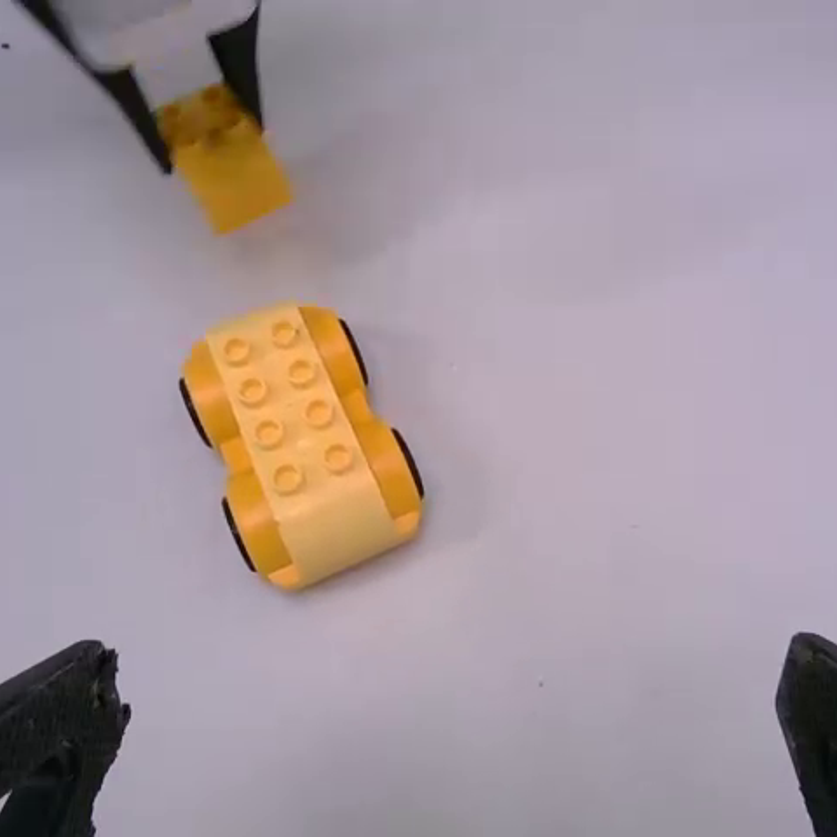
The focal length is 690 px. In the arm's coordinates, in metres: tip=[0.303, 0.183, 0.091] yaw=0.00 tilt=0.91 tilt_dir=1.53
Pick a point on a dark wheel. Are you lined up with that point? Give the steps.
Dark wheel: pixel (185, 393)
Going straight down, the gripper lands at: (434, 725)
Gap right in the picture ≈ -0.082 m
Gap up in the picture ≈ 0.099 m
Picture right, in the arm's axes = (cos(yaw), sin(yaw)) = (cos(0.00), sin(0.00)) = (1.000, 0.000)
Picture up, in the arm's axes = (-sin(yaw), cos(yaw)) = (0.000, 1.000)
Move = gap right × picture right + gap up × picture up = -0.082 × (1.000, 0.000) + 0.099 × (0.000, 1.000) = (-0.082, 0.099) m
New position = tip + move = (0.303, 0.183) + (-0.082, 0.099) = (0.221, 0.282) m
Length of the move = √((-0.082)² + 0.099²) = 0.129 m
Lined up (within 0.02 m)? 0.129 ≥ 0.02, so no
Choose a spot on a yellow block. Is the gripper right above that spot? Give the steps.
Yellow block: pixel (224, 157)
Going straight down, the gripper lands at: (434, 725)
Gap right in the picture ≈ -0.076 m
Gap up in the picture ≈ 0.186 m
Picture right, in the arm's axes = (cos(yaw), sin(yaw)) = (cos(0.00), sin(0.00)) = (1.000, 0.000)
Picture up, in the arm's axes = (-sin(yaw), cos(yaw)) = (0.000, 1.000)
Move = gap right × picture right + gap up × picture up = -0.076 × (1.000, 0.000) + 0.186 × (0.000, 1.000) = (-0.076, 0.186) m
New position = tip + move = (0.303, 0.183) + (-0.076, 0.186) = (0.227, 0.369) m
Length of the move = √((-0.076)² + 0.186²) = 0.201 m
Lined up (within 0.02 m)? 0.201 ≥ 0.02, so no
